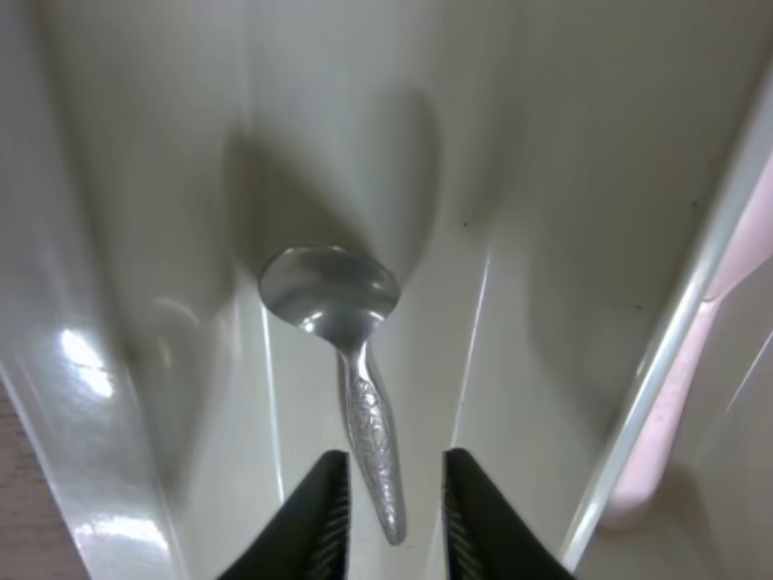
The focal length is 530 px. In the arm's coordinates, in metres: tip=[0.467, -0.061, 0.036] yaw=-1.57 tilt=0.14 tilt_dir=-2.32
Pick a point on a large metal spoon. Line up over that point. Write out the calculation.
Large metal spoon: pixel (329, 290)
Where the gripper would land: (381, 345)
Gap right in the image ≈ -0.011 m
Gap up in the image ≈ 0.019 m
Image right, in the arm's axes = (cos(yaw), sin(yaw)) = (cos(-1.57), sin(-1.57)) = (0.001, -1.000)
Image up, in the arm's axes = (-sin(yaw), cos(yaw)) = (1.000, 0.001)
Move = gap right * image right + gap up * image up = -0.011 * (0.001, -1.000) + 0.019 * (1.000, 0.001) = (0.019, 0.011) m
Target = tip + move = (0.467, -0.061) + (0.019, 0.011) = (0.486, -0.050) m
Distance to move = sqrt(0.019^2 + 0.011^2) = 0.022 m
Lined up to begin with (within 0.02 m)? 0.022 >= 0.02, so no
